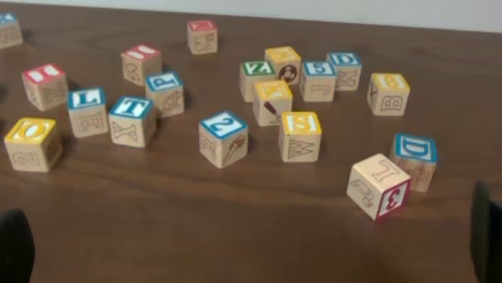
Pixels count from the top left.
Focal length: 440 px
**What's the approach-axis offset to the wooden cube at (380,182) from the fingertips? In meters, please.**
About 0.177 meters.

**how far till the fingertips are even with the yellow-faced cube at (389,85)
In meters, please.**
About 0.301 meters.

**Camera view: the yellow-faced cube at (389,85) left or right of the gripper?**
Right.

**Give the lateral move that would center the gripper on the wooden cube at (380,182). In meters, please.**
Right by 0.090 meters.

